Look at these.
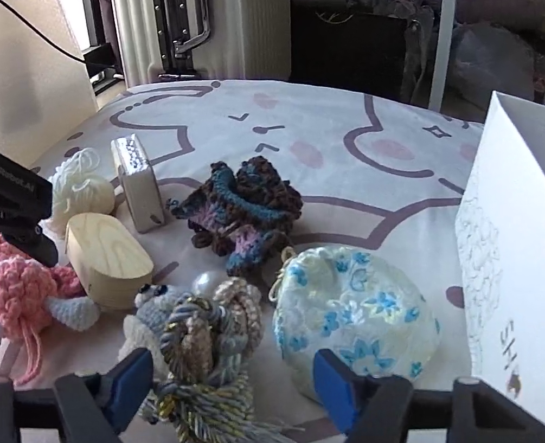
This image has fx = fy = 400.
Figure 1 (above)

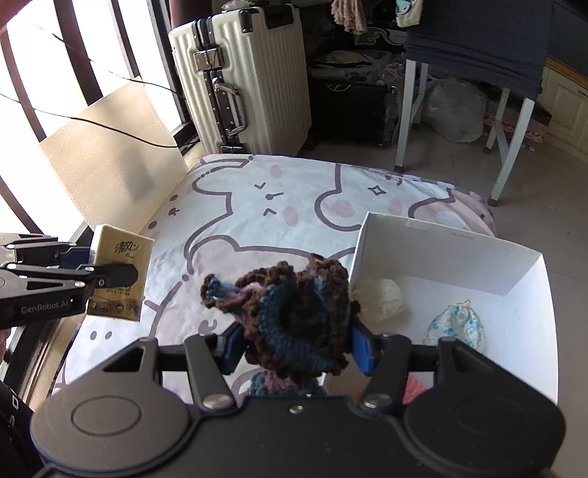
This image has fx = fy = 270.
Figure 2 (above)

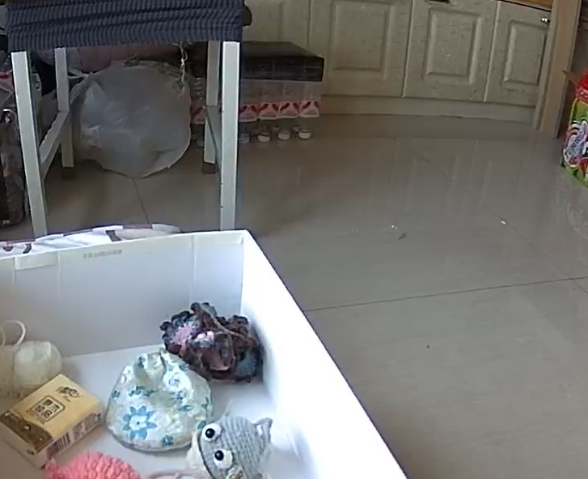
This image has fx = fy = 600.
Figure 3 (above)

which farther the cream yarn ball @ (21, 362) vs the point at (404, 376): the point at (404, 376)
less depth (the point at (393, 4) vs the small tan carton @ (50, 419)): the small tan carton @ (50, 419)
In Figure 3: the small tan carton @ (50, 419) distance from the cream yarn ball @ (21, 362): 6.3 cm
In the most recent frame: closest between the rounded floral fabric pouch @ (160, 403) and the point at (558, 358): the rounded floral fabric pouch @ (160, 403)
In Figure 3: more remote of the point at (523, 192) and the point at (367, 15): the point at (367, 15)
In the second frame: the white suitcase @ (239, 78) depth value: 50.5 cm
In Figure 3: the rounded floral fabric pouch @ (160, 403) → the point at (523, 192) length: 132.8 cm
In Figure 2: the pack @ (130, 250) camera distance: 18.9 cm
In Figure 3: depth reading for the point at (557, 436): 75.5 cm
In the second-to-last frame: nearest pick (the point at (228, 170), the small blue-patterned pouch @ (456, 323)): the small blue-patterned pouch @ (456, 323)
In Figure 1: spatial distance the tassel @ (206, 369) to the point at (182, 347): 1.3 cm
